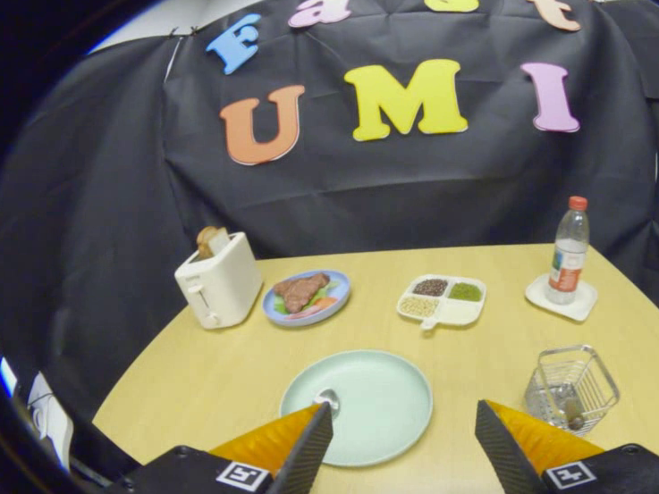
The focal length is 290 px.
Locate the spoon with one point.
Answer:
(327,397)

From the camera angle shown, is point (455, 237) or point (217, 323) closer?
point (217, 323)

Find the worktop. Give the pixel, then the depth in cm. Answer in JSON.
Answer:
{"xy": [459, 489], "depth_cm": 17.1}

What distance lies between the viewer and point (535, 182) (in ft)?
2.459

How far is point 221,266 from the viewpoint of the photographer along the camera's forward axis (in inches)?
22.21

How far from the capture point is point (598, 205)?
66.1cm

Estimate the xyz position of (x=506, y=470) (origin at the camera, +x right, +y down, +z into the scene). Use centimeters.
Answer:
(6.0, 9.9, 6.1)

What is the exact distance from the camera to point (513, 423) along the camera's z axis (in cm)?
8.3

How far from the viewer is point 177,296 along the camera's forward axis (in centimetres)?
105.0

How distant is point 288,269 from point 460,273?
0.470 meters

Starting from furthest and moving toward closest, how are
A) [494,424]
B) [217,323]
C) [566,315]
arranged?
1. [217,323]
2. [566,315]
3. [494,424]

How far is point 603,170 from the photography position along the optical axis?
609mm

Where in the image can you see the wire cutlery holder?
(572, 388)

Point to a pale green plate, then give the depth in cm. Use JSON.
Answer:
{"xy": [367, 406], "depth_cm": 32.8}

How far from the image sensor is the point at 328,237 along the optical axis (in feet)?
3.324

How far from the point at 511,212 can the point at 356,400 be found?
834 millimetres

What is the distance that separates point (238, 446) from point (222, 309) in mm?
527

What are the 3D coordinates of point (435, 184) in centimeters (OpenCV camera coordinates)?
(32.5, -23.8, 85.9)

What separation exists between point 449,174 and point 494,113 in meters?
0.290

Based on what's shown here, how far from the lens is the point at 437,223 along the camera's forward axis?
0.903m
